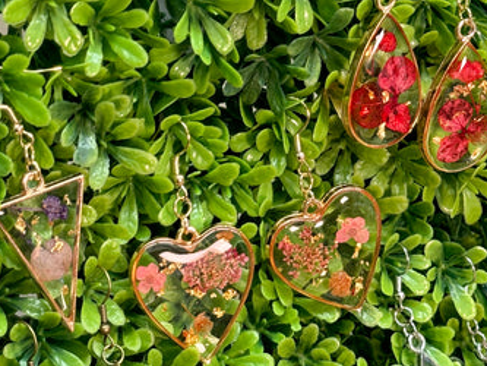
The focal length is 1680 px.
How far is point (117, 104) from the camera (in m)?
0.343
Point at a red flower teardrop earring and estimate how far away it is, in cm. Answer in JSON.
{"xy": [382, 71], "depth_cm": 36.7}
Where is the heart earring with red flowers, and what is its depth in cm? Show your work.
Pixel: (195, 277)
Edges: (183, 122), (204, 359)
Size in the image = √((204 − 183)² + (359 − 122)²) = 238 px
Physical size ≈ 5.0 cm
Distance from the camera = focal length × physical size / size in the image = 1680 × 5.0 / 238 = 35.3 cm
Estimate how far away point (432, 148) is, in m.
0.380
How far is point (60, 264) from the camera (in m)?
0.337
